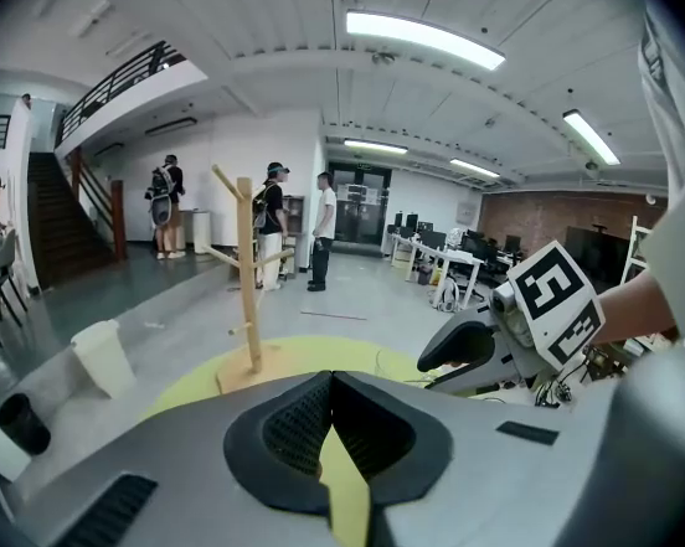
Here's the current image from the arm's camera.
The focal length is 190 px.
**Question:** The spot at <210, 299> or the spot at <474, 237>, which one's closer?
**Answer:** the spot at <210, 299>

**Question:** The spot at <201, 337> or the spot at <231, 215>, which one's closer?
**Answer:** the spot at <201, 337>

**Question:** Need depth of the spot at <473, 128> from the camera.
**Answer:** approx. 236 centimetres

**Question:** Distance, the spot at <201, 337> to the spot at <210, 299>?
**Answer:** approx. 73 centimetres

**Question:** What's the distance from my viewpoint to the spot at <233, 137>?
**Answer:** approx. 253 centimetres

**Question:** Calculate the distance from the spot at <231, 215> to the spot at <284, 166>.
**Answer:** approx. 126 centimetres

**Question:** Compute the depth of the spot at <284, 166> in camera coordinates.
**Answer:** approx. 277 centimetres

